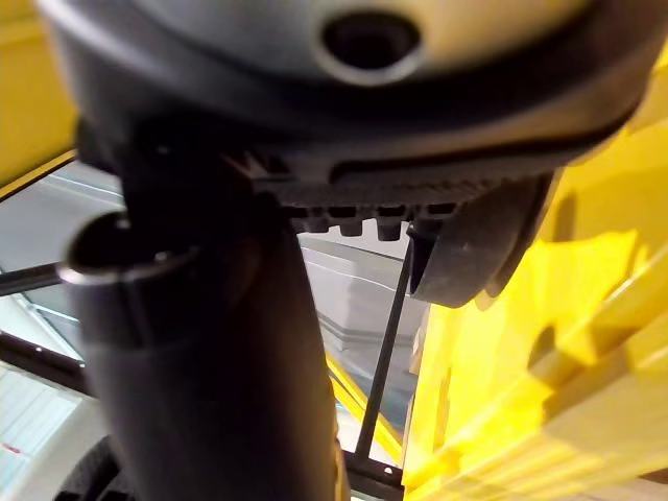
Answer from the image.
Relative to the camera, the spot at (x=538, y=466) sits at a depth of 12.6 centimetres.
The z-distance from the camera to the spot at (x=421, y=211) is 10.5 centimetres.
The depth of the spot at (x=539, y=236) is 14.3 centimetres.
